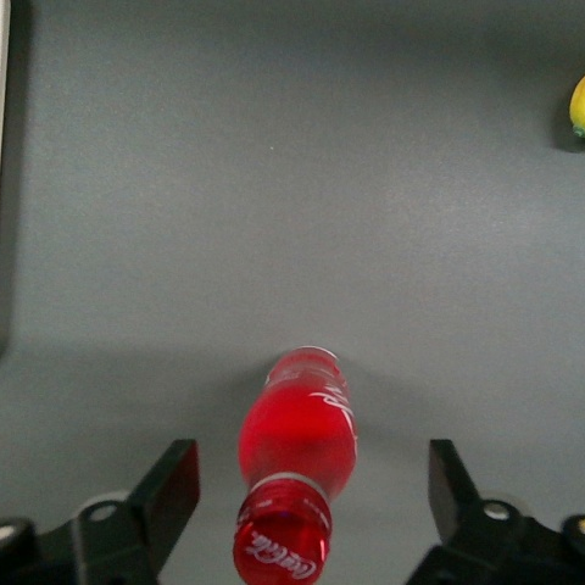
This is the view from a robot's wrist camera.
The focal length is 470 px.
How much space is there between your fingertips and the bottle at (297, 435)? 2.3 centimetres
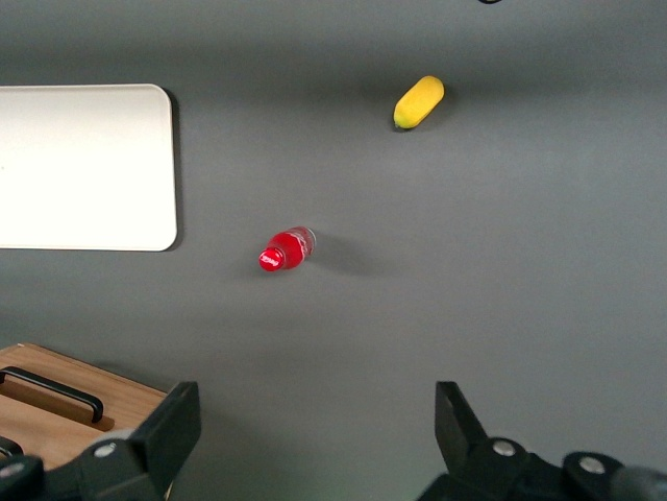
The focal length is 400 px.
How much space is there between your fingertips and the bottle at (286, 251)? 35.8 centimetres
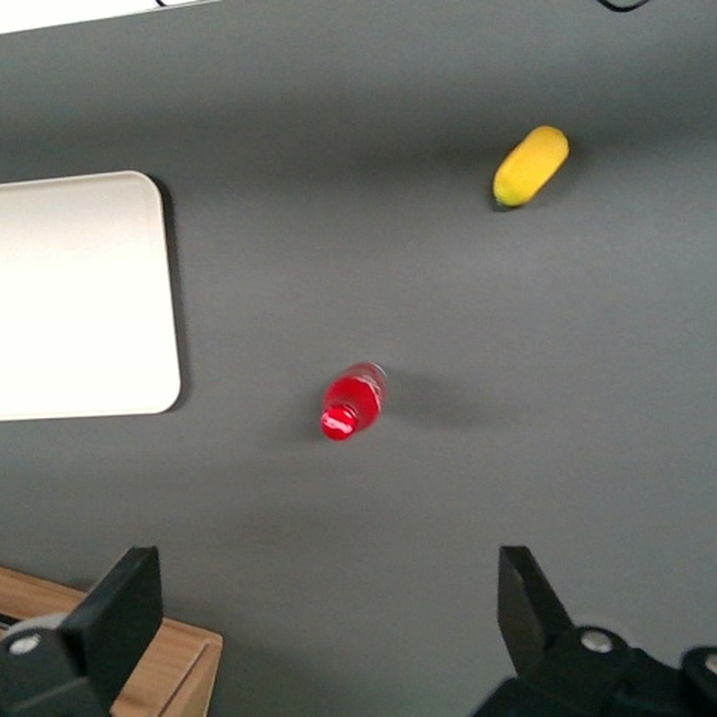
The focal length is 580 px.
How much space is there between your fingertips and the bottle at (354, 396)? 33.6 centimetres
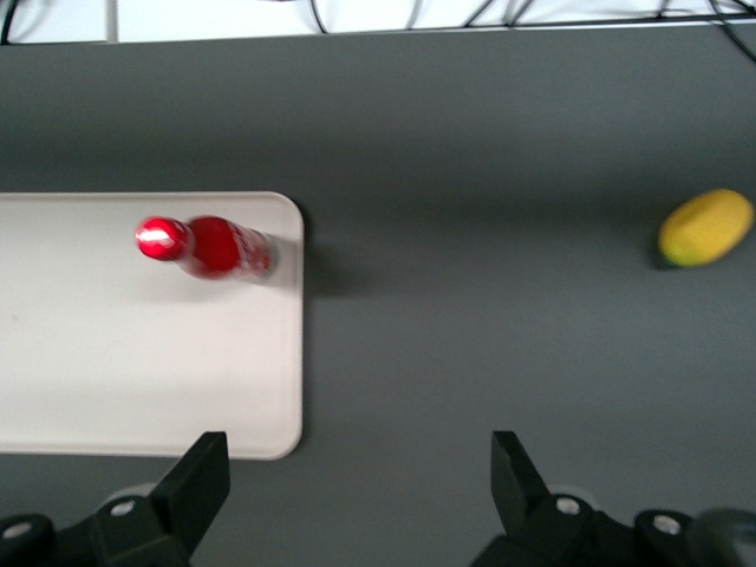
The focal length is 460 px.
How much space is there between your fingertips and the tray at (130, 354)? 40.4 centimetres
